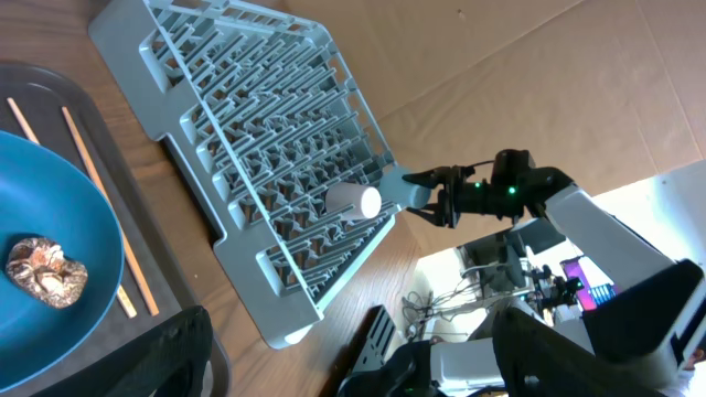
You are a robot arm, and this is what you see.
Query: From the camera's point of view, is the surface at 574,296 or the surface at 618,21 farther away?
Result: The surface at 574,296.
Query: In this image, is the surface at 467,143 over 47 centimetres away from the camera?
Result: Yes.
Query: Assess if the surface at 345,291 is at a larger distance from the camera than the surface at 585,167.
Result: No.
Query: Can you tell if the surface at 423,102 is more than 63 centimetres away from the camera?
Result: Yes.
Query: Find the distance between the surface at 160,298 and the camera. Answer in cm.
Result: 38.3 centimetres.
